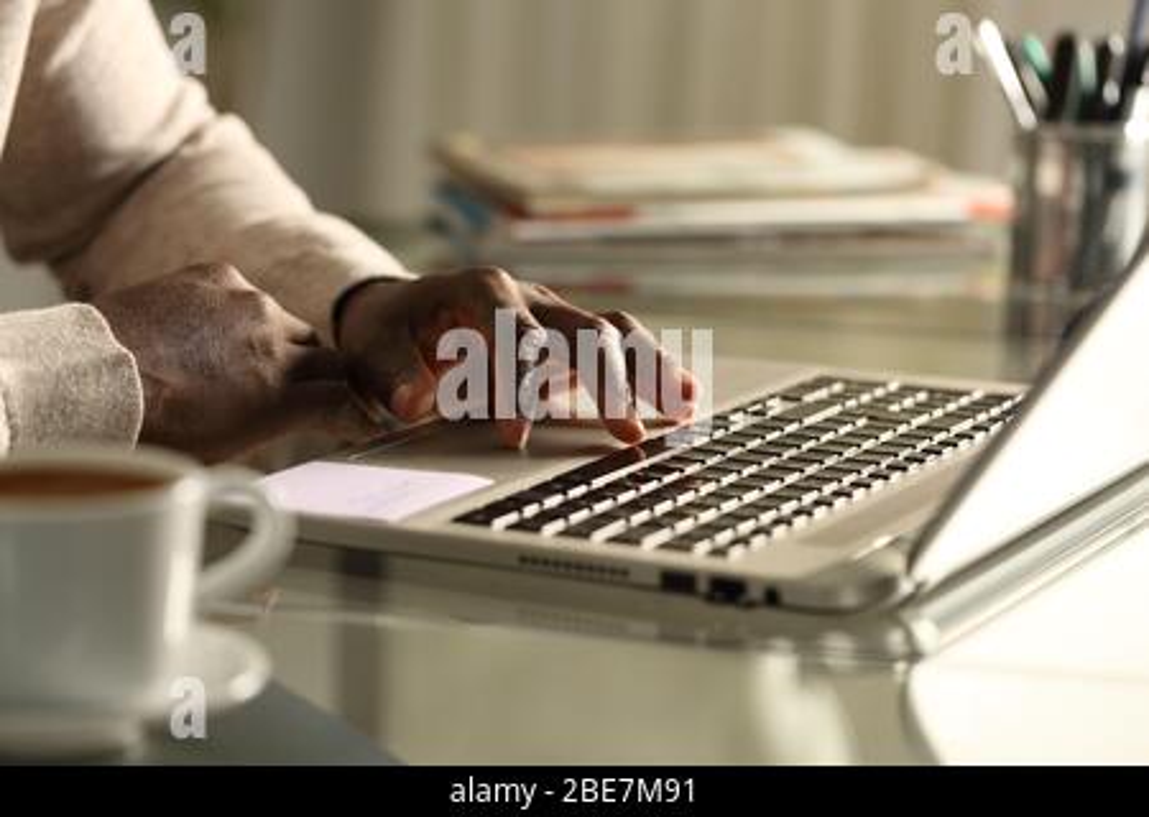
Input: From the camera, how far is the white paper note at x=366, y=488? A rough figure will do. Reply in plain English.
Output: 1.5m from the camera.
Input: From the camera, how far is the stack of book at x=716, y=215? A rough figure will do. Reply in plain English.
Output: 2.2m from the camera.
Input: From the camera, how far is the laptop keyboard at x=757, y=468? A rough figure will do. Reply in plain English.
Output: 1.5m from the camera.
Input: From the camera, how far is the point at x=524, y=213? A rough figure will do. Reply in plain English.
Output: 2.2m from the camera.
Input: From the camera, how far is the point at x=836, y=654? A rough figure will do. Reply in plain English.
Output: 1.4m from the camera.
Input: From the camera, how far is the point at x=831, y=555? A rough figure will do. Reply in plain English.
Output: 1.4m from the camera.
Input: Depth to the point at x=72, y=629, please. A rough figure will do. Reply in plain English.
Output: I'd estimate 1.2m.
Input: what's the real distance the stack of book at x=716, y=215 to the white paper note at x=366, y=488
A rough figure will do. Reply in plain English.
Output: About 0.7m, straight-line.
